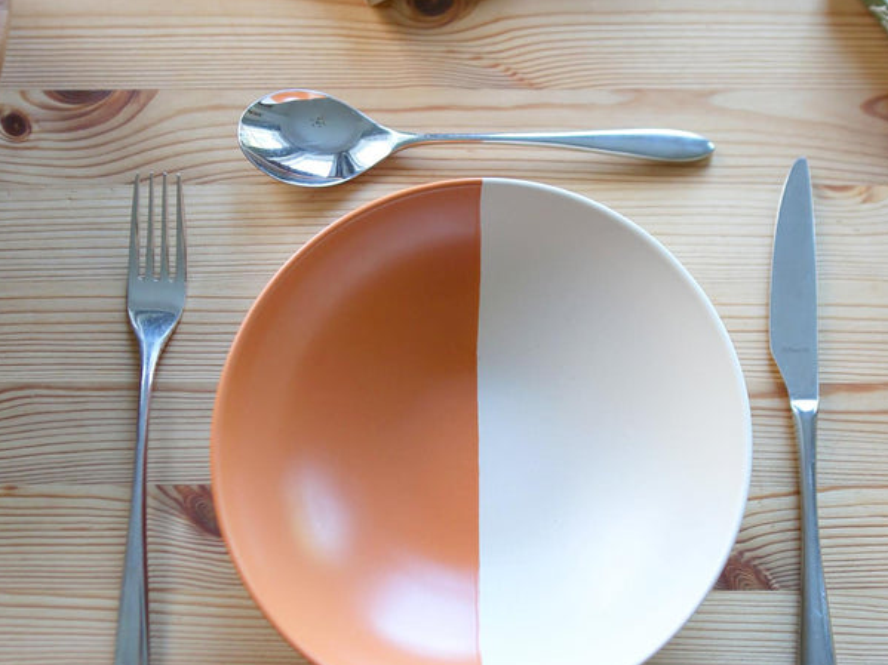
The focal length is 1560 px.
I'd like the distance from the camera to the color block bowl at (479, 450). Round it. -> 23 in
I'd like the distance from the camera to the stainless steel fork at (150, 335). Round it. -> 24 in
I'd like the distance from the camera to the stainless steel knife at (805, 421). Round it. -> 24 in
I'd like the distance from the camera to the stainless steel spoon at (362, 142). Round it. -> 24 in
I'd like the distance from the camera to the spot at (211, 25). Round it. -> 25 in
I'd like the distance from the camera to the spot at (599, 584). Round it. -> 22 in
